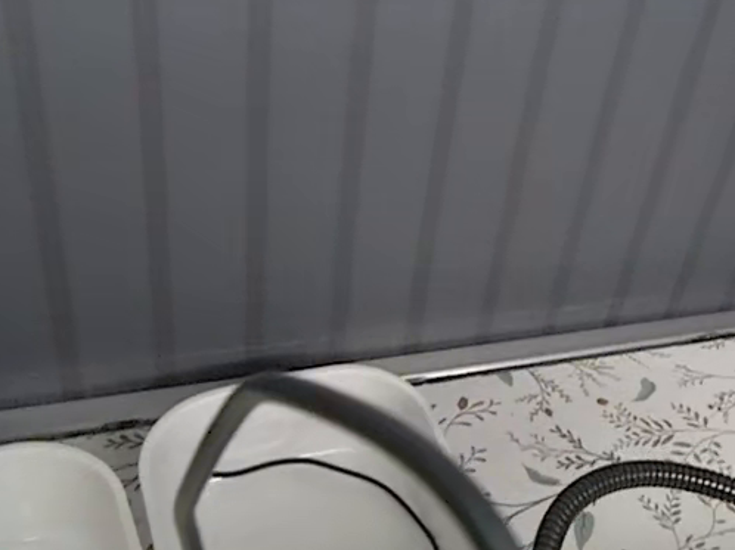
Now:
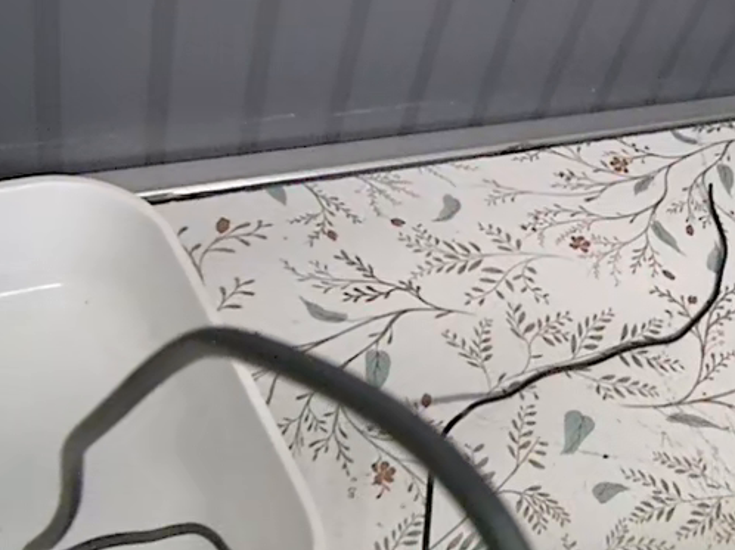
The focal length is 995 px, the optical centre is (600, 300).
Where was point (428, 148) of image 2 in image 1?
[629, 337]
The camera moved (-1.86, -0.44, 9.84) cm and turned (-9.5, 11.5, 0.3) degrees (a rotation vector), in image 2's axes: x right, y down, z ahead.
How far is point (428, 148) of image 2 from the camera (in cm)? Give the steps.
Same point in image 1: (629, 337)
Lens distortion: small, but non-square pixels can throw off triangulation
Depth by eye ≈ 68.1 cm
